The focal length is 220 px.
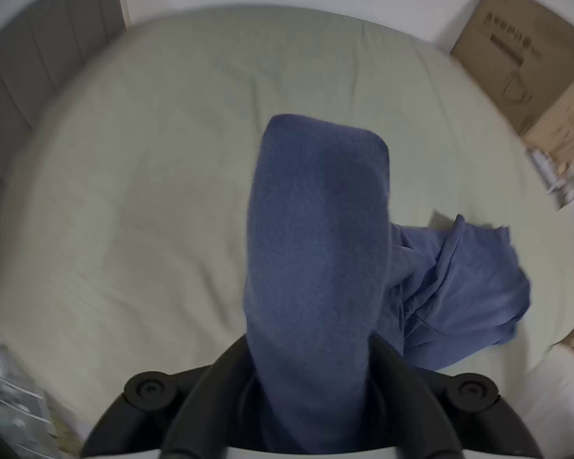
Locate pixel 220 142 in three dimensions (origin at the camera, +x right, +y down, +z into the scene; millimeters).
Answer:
(-96, -120, 288)

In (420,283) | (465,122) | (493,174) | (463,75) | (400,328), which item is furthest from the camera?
(463,75)

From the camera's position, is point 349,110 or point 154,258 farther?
point 349,110

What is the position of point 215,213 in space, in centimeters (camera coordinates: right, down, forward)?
(-8.4, -1.7, 25.1)

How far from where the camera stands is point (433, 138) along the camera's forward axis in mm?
310

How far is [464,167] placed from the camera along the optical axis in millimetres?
290

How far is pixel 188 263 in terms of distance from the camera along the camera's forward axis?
0.231 metres

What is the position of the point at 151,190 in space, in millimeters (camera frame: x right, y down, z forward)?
(-185, -47, 261)

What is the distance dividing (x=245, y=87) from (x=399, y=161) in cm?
29.4

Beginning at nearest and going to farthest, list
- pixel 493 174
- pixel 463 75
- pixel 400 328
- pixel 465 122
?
pixel 400 328, pixel 493 174, pixel 465 122, pixel 463 75

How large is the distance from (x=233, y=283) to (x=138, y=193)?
18.4 centimetres

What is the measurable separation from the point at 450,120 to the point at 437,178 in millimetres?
198

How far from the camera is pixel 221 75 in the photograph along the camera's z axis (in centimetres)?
35.1

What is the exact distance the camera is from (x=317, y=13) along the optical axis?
1.828ft

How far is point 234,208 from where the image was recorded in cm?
25.4

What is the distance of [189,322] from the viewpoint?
20.9 centimetres

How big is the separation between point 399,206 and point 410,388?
0.821ft

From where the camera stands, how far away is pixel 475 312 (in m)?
0.202

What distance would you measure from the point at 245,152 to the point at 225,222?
102 millimetres

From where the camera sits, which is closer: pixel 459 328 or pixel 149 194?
pixel 459 328

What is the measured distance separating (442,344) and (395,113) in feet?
1.222

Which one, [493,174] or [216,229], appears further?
[493,174]

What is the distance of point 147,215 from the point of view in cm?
24.9
